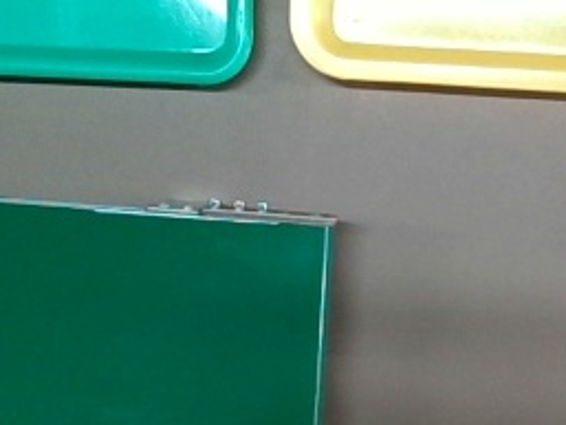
Input: Are the camera and point 181,82 less than 330 millimeters apart? Return a boolean.
Output: False
Input: Looking at this photo, what's the depth of point 252,296? (in millimetres) No need to be exact. Number only.
Output: 532
Input: How far does point 338,406 lie from the point of view of this shot? (in millimetres) No need to be exact. Number only.
Output: 598
Input: Does point 461,42 fall at a range of less than 700 millimeters from the camera? Return a boolean.
Output: True
Input: Tell me if point 388,241 is nearer to the camera than 300 millimeters. Return a boolean.
Output: False
Input: How far into the scene is point 144,186, counting from the camera? (in millimetres) No need to be exact. Number only.
Output: 608
Input: what depth is point 179,408 at
(in millimetres) No need to be exact. Number only.
Output: 545
Input: Point 252,296 from point 179,408, distance? (in millimetres) No need to be exact. Number only.
Output: 86
